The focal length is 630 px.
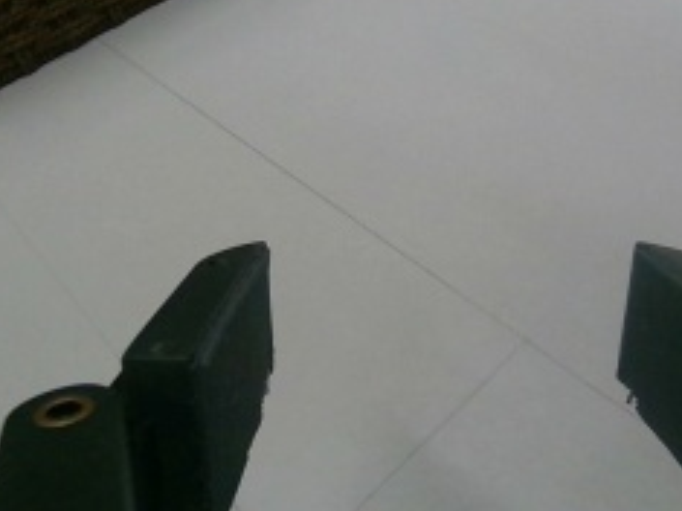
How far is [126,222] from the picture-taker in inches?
10.14

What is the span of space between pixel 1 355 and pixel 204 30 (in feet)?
0.648

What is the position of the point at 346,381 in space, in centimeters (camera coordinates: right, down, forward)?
(0.2, 3.8, 19.1)

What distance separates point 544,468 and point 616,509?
20mm

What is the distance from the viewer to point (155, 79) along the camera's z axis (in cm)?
31.9

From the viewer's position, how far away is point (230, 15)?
0.345m

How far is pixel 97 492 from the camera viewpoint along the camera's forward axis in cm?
5.8

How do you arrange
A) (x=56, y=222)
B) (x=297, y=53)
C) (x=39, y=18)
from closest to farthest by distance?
(x=56, y=222)
(x=297, y=53)
(x=39, y=18)

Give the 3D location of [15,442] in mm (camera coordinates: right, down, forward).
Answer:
(-32, 19, 65)

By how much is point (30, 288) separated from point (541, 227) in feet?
0.617

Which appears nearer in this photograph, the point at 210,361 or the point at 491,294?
the point at 210,361

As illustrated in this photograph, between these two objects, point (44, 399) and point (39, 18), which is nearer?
point (44, 399)

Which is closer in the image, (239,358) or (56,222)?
(239,358)

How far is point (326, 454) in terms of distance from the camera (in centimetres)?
17.8

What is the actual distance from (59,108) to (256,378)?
0.272m

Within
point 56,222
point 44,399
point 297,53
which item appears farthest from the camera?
point 297,53

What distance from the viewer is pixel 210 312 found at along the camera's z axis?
0.267 feet

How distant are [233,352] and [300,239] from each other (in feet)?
0.496

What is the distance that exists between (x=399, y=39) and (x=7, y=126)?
19.4 cm

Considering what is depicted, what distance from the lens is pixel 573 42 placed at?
273mm

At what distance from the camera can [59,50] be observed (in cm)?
34.9

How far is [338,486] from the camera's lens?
0.172 metres

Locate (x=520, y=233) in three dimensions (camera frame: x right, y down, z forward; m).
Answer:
(0.062, -0.007, 0.213)
